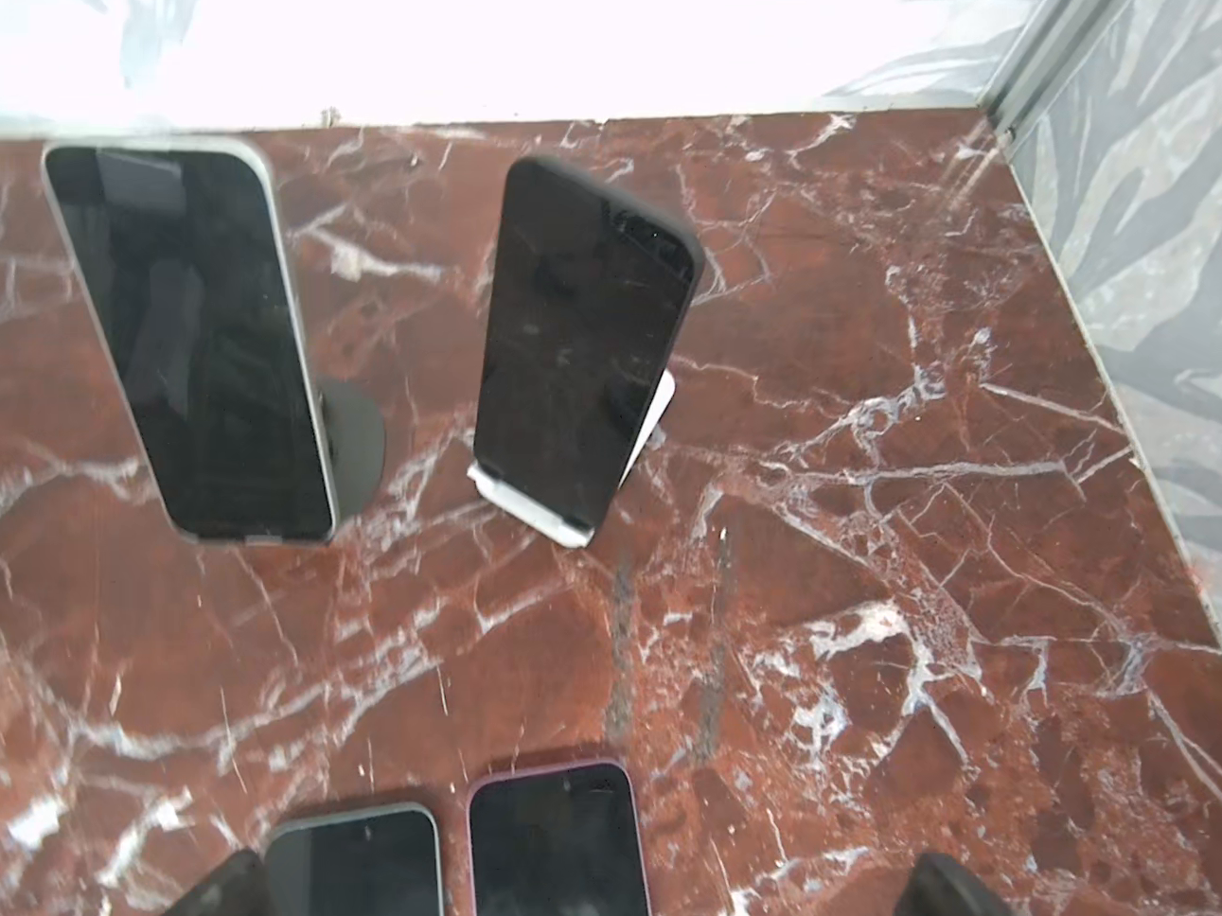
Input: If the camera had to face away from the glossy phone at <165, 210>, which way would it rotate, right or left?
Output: right
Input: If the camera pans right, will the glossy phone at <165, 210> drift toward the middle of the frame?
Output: no
